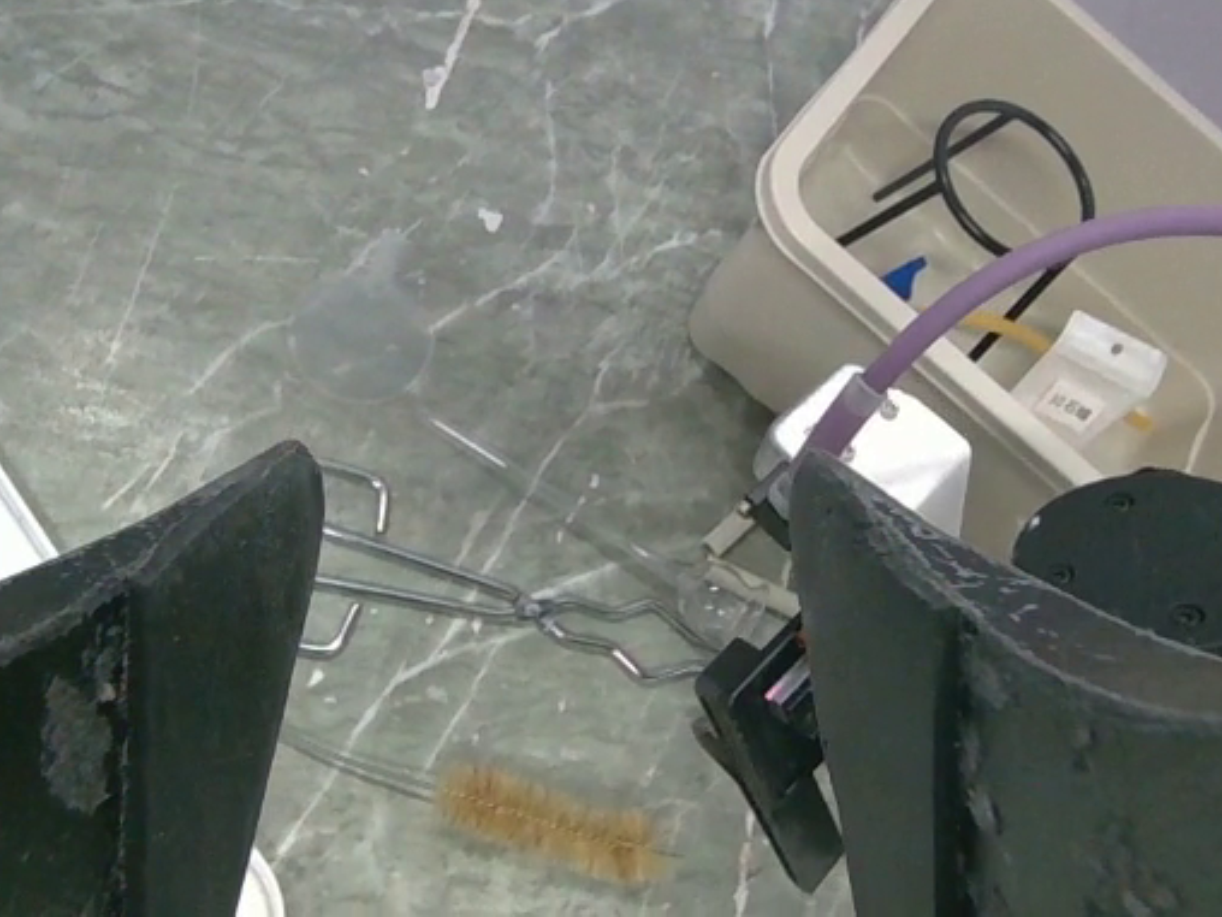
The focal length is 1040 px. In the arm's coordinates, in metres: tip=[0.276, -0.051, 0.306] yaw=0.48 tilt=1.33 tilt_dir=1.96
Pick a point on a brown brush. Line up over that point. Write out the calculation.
Brown brush: pixel (496, 807)
Where the gripper would land: (322, 686)
Error right in the picture ≈ 0.068 m
Error up in the picture ≈ -0.042 m
Picture right, in the arm's axes = (cos(yaw), sin(yaw)) = (cos(0.48), sin(0.48)) = (0.887, 0.462)
Picture up, in the arm's axes = (-sin(yaw), cos(yaw)) = (-0.462, 0.887)
Move = error right · picture right + error up · picture up = 0.068 · (0.887, 0.462) + (-0.042) · (-0.462, 0.887) = (0.080, -0.006) m
New position = tip + move = (0.276, -0.051) + (0.080, -0.006) = (0.356, -0.057) m
Length of the move = √(0.080² + (-0.006)²) = 0.080 m
Lined up already (within 0.02 m)? 0.080 ≥ 0.02, so no
